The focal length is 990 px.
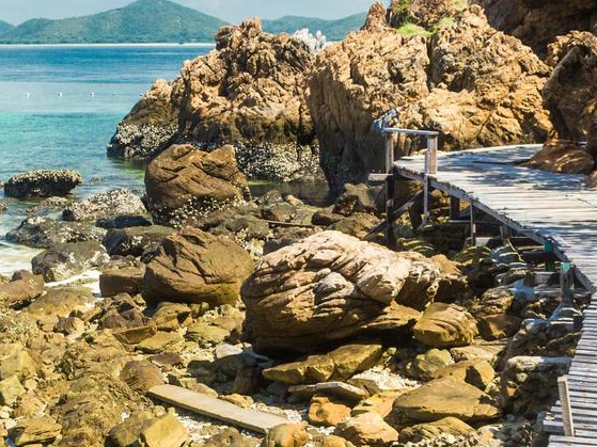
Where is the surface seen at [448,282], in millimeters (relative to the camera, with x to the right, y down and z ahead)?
(2704, 1100, 19258)

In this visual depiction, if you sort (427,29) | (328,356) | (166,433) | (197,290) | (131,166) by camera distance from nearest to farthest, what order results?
(166,433) < (328,356) < (197,290) < (427,29) < (131,166)

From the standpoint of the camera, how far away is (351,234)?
27.7 metres

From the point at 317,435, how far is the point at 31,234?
20.1m

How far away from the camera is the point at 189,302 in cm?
2076

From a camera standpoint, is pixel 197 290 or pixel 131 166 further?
pixel 131 166

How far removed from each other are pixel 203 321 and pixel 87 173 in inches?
1223

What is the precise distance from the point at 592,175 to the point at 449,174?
3.69 m

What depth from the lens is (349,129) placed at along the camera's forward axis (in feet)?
121

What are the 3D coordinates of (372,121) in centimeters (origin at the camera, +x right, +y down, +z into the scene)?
(239, -349, 3471)

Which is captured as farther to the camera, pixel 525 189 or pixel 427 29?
pixel 427 29

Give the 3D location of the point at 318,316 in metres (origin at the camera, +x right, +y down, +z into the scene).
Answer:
(0.29, 1.49, 16.19)

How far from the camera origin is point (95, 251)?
92.0 ft

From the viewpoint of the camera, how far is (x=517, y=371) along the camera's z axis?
14.7m

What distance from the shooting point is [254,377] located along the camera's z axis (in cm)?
1639

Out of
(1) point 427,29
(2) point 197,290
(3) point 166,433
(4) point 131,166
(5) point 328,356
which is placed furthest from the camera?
(4) point 131,166

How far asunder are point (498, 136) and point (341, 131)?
8881 mm

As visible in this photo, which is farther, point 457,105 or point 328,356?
point 457,105

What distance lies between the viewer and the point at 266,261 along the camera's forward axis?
17032 millimetres

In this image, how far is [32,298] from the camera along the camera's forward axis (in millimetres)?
22042

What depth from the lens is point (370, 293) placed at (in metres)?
16.5

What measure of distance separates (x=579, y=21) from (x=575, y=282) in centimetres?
3024

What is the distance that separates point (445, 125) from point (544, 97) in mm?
2742
